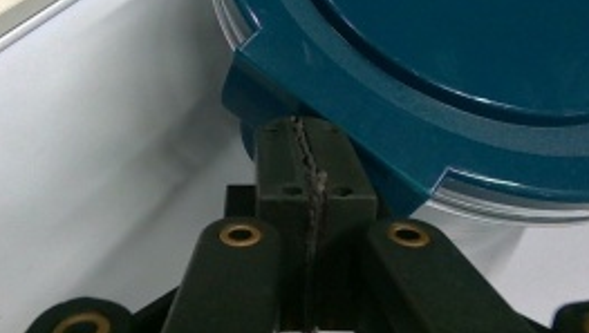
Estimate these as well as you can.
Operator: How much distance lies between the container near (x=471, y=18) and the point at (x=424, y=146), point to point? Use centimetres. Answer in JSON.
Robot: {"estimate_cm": 4.1}
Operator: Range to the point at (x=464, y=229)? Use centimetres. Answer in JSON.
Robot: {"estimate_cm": 17.6}
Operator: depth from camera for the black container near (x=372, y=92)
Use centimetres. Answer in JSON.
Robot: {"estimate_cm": null}
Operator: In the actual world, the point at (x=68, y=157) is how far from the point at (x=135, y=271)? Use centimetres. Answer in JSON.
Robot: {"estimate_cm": 4.5}
